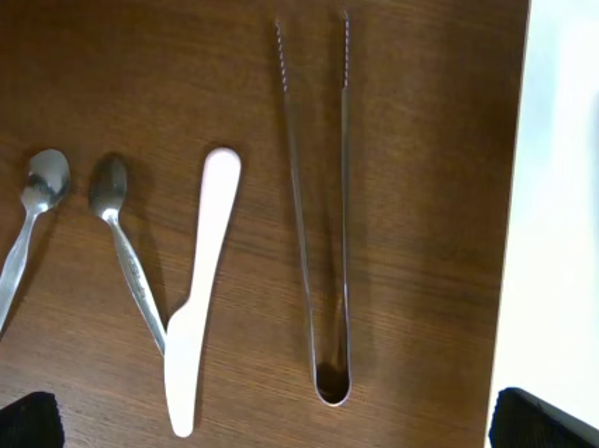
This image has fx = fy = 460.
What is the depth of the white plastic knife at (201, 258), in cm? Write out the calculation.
True size ≈ 17.0 cm
Opposite edges: (171, 423), (222, 148)
Size in pixels = √((222 - 171)² + (423 - 148)²) = 280 px
Depth = focal length · true size / size in pixels = 460 · 17.0 / 280 = 27.9 cm
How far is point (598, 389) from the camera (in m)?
0.257
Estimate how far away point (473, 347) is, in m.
0.266
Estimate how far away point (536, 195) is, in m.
0.220
